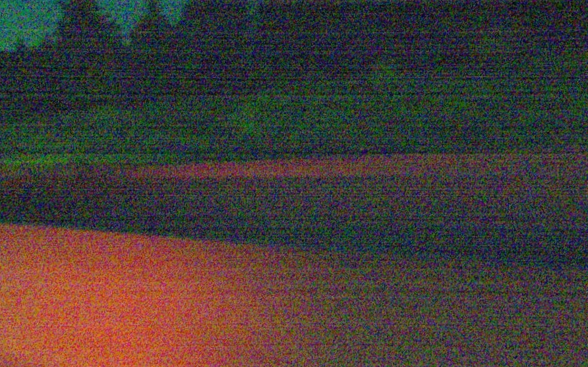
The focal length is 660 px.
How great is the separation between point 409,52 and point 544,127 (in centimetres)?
4054

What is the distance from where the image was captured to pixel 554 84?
1169 inches

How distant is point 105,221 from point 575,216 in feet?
14.3

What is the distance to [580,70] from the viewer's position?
98.6ft

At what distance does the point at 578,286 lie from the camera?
2.03 m

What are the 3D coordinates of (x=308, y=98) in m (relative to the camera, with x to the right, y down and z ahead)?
(0.90, -5.23, 41.60)

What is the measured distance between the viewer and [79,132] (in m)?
57.8

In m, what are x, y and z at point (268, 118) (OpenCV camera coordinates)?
(-1.59, -3.95, 41.16)

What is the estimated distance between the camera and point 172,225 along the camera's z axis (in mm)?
5780

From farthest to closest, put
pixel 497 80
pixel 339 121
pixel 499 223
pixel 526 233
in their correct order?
pixel 339 121 > pixel 497 80 > pixel 526 233 > pixel 499 223

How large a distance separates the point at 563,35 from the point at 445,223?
6204 centimetres

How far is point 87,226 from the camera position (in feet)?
20.6

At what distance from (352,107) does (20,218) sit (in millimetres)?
30931

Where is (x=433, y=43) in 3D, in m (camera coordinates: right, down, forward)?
(13.66, -13.35, 63.87)

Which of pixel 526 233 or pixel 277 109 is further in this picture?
pixel 277 109

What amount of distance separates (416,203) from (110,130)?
5214 cm

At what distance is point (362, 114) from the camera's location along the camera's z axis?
35.6 metres

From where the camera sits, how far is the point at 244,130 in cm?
3960

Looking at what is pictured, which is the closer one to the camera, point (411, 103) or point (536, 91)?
point (536, 91)

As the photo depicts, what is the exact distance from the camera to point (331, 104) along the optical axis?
38562 mm

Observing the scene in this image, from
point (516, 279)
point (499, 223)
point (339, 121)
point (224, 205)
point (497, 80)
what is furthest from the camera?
point (339, 121)

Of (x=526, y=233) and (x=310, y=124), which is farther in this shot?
(x=310, y=124)

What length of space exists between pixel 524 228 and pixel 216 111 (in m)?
44.1
